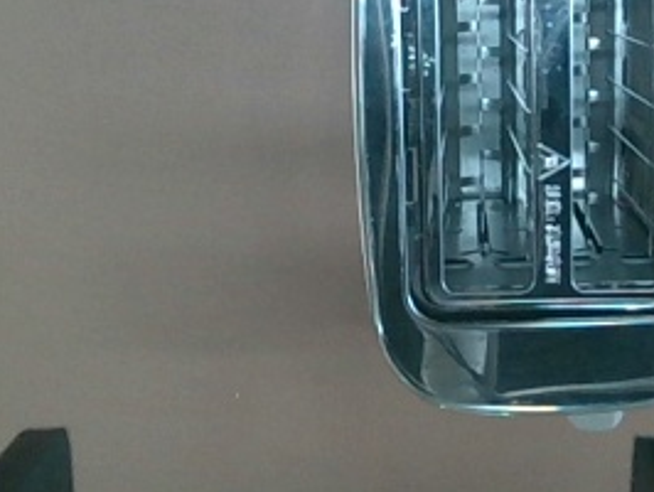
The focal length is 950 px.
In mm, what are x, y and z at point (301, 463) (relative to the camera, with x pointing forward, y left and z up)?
(617, 14, -132)

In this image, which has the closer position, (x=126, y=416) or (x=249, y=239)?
(x=249, y=239)

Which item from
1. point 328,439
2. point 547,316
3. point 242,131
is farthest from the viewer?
point 328,439

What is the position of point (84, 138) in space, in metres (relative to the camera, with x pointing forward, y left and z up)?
(0.577, 0.142, 0.065)

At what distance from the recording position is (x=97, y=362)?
0.615m

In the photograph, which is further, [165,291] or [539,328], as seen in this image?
[165,291]

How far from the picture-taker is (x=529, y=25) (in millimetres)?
357

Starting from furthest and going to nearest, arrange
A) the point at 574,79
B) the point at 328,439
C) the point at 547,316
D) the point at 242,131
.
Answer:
the point at 328,439
the point at 242,131
the point at 547,316
the point at 574,79

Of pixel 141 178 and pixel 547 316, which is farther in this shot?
pixel 141 178

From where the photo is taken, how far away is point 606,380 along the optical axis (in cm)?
38.7

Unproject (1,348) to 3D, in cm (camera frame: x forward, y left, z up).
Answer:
(62.0, 19.8, -6.0)

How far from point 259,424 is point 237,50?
23.0 centimetres

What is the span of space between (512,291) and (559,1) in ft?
0.387

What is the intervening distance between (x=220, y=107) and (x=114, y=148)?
0.069 metres

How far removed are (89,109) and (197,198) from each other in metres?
0.082

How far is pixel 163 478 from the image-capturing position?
2.067 feet

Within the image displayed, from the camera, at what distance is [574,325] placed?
15.07 inches

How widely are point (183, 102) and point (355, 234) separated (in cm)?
12.8

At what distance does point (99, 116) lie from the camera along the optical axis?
572 mm

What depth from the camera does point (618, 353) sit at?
383mm

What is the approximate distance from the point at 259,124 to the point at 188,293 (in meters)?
0.113

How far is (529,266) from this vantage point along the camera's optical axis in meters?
0.390

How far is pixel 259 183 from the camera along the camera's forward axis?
1.873ft
